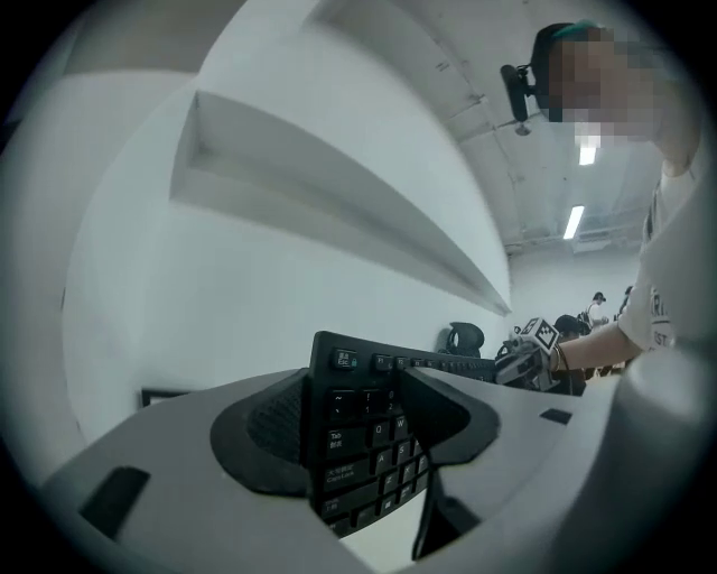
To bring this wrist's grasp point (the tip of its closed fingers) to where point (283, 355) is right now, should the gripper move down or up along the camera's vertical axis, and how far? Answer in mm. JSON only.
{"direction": "down", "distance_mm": 102}

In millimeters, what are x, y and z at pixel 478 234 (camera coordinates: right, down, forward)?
(849, -362, 1018)

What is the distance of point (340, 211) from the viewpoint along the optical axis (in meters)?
0.467

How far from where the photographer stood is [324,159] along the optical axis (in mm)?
309

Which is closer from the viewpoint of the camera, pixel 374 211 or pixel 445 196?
pixel 374 211

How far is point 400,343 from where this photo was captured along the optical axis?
0.600 m

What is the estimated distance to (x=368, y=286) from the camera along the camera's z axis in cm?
51.8

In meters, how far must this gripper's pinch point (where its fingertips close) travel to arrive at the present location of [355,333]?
0.375

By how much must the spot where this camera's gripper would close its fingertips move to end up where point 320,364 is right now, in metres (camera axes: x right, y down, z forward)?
(-0.027, -0.013, -0.029)

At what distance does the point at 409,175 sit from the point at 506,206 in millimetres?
2846

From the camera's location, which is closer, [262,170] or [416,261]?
[262,170]

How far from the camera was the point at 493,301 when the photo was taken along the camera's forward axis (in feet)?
6.048

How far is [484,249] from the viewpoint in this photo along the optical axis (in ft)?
3.639

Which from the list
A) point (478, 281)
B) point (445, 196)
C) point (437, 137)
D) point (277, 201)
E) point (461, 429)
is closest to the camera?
point (461, 429)

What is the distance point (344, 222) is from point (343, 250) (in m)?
0.086

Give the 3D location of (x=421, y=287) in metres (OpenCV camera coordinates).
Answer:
(0.281, 0.006, 0.722)

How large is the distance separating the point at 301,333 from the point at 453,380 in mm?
360

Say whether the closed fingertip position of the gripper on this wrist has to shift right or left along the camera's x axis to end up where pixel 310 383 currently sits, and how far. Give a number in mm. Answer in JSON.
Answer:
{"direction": "left", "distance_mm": 32}

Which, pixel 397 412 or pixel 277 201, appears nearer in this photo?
pixel 397 412

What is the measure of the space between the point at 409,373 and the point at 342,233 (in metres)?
0.436

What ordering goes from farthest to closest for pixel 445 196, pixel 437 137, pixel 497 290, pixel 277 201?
pixel 497 290, pixel 437 137, pixel 445 196, pixel 277 201

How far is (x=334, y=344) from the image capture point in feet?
0.285

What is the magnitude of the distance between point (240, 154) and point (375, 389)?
478 millimetres

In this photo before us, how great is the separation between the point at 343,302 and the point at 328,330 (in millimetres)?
85

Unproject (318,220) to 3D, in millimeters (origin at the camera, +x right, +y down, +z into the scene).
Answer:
(-104, -174, 422)

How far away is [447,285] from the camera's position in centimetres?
91.4

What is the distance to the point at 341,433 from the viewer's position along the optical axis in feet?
0.232
